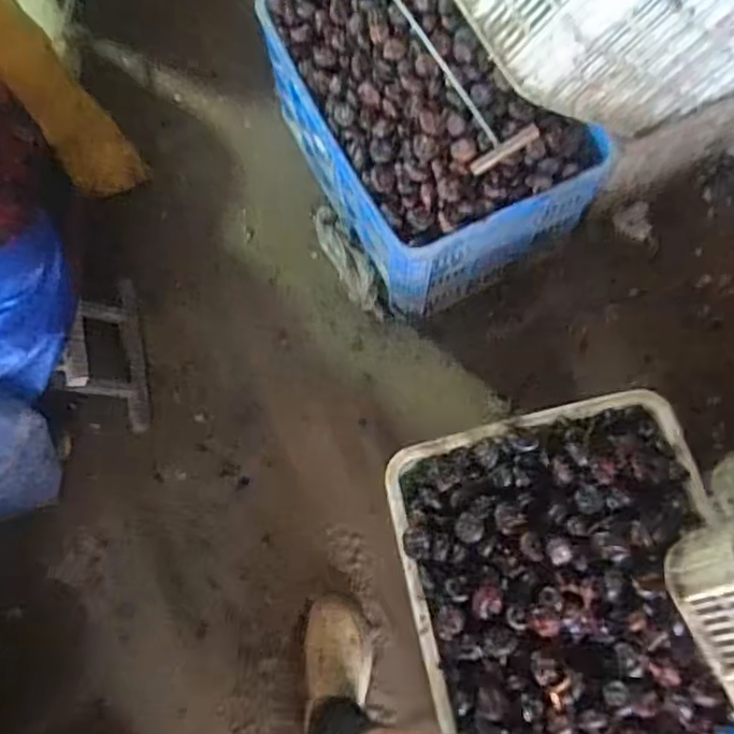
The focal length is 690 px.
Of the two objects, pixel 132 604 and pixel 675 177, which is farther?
pixel 675 177

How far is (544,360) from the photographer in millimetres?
1399

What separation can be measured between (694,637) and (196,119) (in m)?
1.379

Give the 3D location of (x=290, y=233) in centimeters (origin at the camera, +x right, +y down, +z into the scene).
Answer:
(-16.2, -28.5, 145.8)

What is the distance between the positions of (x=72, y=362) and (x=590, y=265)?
988 millimetres

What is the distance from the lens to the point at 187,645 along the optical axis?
1283mm

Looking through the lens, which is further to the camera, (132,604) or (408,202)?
(132,604)

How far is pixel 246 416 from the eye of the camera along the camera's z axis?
135.3cm

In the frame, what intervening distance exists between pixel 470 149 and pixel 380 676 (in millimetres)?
887

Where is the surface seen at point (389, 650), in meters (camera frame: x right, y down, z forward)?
(0.040, 0.482, 1.218)

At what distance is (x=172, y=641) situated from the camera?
1.287 m

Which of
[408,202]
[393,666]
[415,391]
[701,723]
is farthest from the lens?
[415,391]

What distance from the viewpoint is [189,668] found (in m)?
1.272

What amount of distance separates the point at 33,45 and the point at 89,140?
20.1 centimetres

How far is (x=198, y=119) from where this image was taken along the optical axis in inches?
61.11

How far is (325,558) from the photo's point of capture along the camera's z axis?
1.282 metres

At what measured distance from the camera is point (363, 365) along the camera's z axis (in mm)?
1359

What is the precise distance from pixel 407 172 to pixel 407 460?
18.09 inches

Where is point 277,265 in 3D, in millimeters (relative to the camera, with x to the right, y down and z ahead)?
(-188, -215, 1453)

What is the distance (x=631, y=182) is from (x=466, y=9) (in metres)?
0.563

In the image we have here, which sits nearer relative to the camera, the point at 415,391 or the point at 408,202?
the point at 408,202

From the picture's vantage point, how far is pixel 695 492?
0.965 m

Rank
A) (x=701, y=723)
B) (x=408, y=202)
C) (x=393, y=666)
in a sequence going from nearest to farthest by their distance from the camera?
(x=701, y=723) < (x=408, y=202) < (x=393, y=666)
